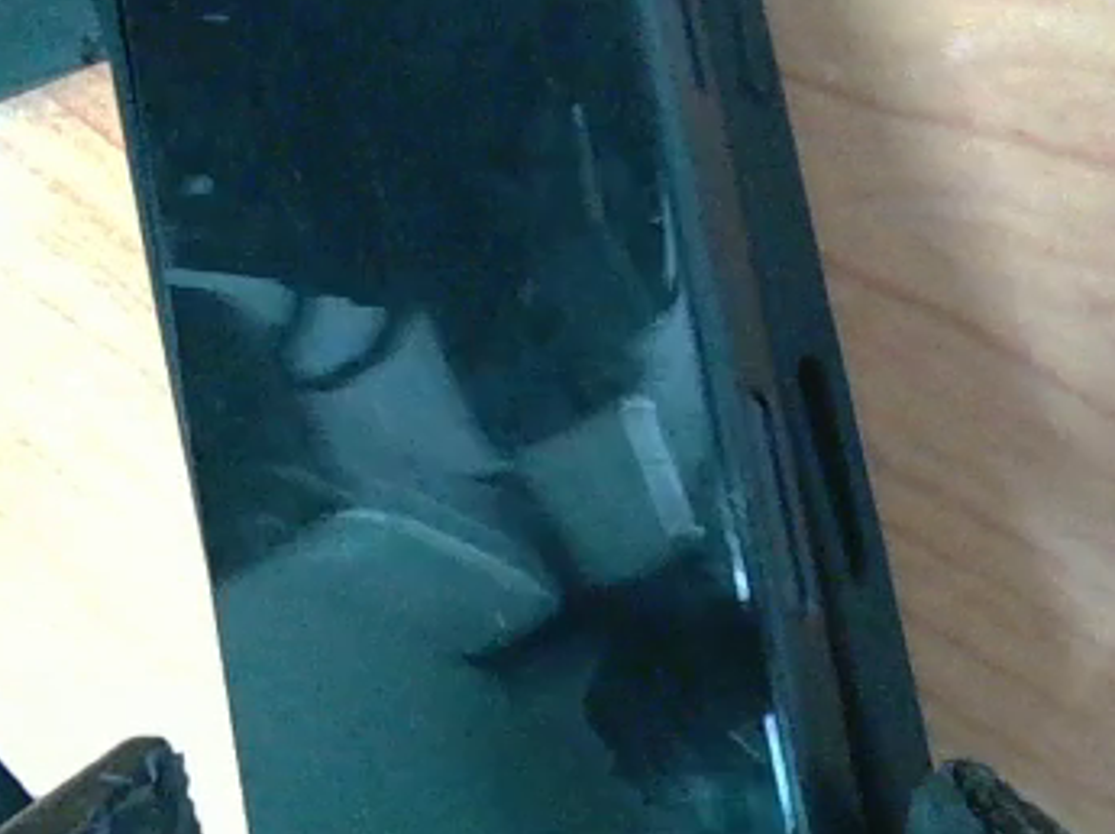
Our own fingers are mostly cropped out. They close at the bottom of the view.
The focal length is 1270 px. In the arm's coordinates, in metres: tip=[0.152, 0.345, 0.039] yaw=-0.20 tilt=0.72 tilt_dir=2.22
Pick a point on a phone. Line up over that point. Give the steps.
Phone: at (580, 716)
Going straight down, the gripper lands at: (607, 772)
Offset right in the image ≈ -0.003 m
Offset up in the image ≈ 0.004 m
Image right, in the arm's axes = (cos(yaw), sin(yaw)) = (cos(-0.20), sin(-0.20)) = (0.980, -0.199)
Image up, in the arm's axes = (-sin(yaw), cos(yaw)) = (0.199, 0.980)
Move = offset right * image right + offset up * image up = -0.003 * (0.980, -0.199) + 0.004 * (0.199, 0.980) = (-0.002, 0.005) m
New position = tip + move = (0.152, 0.345) + (-0.002, 0.005) = (0.150, 0.350) m
Distance to move = sqrt((-0.002)^2 + 0.005^2) = 0.005 m
Already lined up (within 0.02 m)? 0.005 < 0.02, so yes
